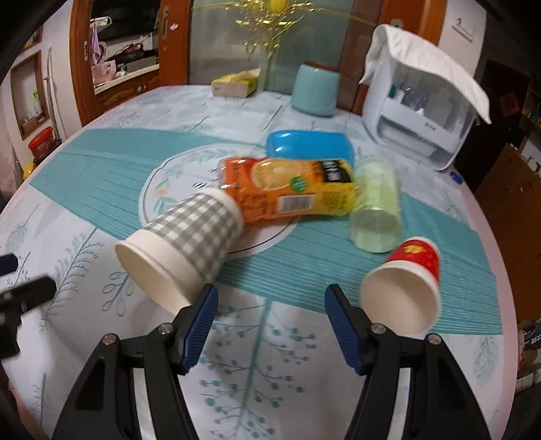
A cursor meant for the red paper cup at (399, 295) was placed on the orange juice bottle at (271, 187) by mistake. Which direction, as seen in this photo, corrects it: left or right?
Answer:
Right.
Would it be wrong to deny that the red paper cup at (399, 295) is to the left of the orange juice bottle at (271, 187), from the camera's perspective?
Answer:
No.
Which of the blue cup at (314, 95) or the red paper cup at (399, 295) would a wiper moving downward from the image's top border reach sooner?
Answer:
The blue cup.
